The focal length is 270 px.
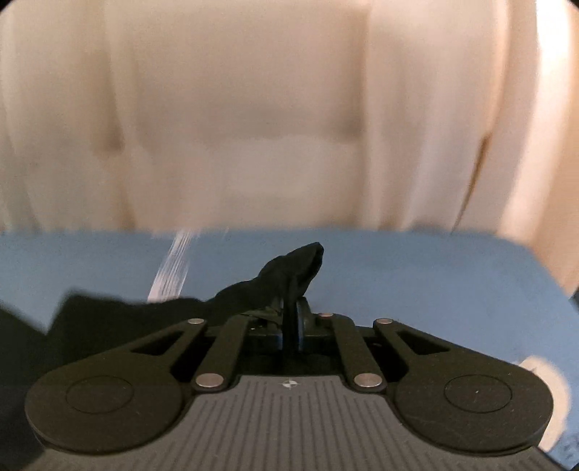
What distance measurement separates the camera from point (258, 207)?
37.0 centimetres

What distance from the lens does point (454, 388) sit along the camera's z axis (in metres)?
0.048

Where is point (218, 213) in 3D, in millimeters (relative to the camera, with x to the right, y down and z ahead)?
(-98, -39, 380)

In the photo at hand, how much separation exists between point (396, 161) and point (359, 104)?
0.087m

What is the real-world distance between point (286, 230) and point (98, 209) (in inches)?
12.66

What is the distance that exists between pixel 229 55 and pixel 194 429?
311 millimetres

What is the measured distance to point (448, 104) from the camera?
255 mm

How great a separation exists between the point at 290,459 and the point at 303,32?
0.313 meters

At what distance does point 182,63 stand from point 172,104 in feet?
0.172

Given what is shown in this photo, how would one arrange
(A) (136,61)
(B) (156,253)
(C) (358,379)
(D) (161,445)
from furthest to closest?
(B) (156,253), (A) (136,61), (C) (358,379), (D) (161,445)

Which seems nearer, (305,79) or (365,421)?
(365,421)

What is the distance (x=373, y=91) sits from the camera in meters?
0.259

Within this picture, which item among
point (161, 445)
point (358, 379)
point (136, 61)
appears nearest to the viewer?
point (161, 445)

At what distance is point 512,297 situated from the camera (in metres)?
0.253

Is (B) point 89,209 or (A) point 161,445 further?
(B) point 89,209

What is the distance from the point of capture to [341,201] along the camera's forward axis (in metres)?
0.359

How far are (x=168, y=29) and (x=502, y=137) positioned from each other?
445mm

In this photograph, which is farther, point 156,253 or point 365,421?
point 156,253

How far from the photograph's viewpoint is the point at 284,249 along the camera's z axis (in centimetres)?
36.3

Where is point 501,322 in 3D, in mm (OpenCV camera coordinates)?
(237, 91, 224)

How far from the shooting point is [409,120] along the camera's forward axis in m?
0.276

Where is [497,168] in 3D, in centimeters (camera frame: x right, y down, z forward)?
(30.9, -10.6, 30.6)

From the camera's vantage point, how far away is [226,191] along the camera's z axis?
355 mm
